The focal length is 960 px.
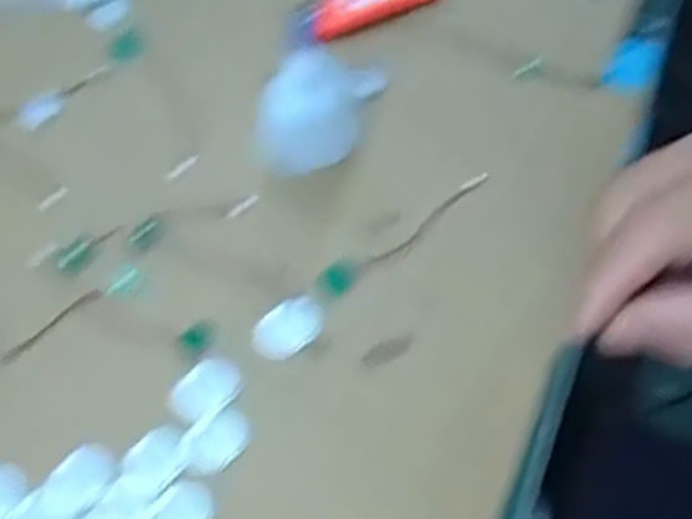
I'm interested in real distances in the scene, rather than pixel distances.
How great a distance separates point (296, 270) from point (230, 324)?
4.0cm

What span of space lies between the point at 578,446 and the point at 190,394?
26.5 centimetres

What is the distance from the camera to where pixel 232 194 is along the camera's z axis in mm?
469

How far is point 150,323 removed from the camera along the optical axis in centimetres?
44.3

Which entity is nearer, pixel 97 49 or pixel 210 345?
pixel 210 345

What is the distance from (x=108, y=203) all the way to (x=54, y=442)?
119 mm

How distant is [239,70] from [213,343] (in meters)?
0.14

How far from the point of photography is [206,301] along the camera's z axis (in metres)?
0.45

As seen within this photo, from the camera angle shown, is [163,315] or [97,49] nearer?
[163,315]

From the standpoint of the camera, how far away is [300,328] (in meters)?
0.44

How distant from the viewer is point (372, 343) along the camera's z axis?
43.6 centimetres

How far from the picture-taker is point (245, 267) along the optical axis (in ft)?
1.50

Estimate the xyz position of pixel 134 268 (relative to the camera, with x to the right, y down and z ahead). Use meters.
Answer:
(-0.100, 0.004, 0.455)

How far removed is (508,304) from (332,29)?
0.563ft

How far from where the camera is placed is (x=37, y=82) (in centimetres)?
49.3

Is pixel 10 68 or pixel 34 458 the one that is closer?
pixel 34 458

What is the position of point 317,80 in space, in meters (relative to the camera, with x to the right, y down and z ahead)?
(-0.012, -0.077, 0.416)

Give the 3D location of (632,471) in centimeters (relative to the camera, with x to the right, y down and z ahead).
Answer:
(17.0, 12.6, 57.3)

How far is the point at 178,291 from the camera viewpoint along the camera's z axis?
1.477ft

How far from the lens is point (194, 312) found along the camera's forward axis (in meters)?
0.45

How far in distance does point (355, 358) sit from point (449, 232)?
75 millimetres
